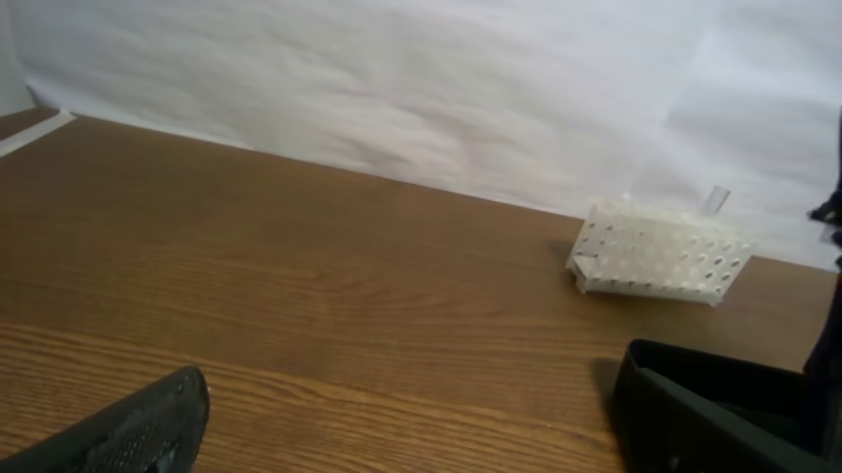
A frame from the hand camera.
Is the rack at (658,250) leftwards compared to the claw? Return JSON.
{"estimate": false}

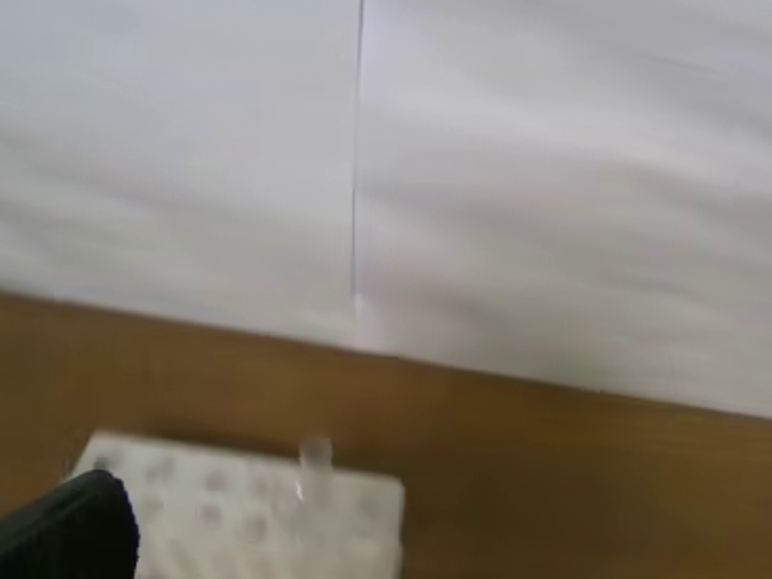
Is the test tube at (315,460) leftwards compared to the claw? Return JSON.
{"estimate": true}

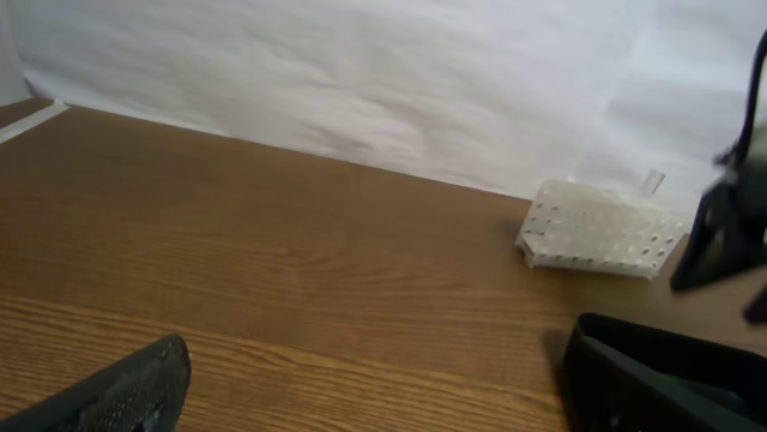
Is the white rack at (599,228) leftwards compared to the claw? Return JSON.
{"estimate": false}

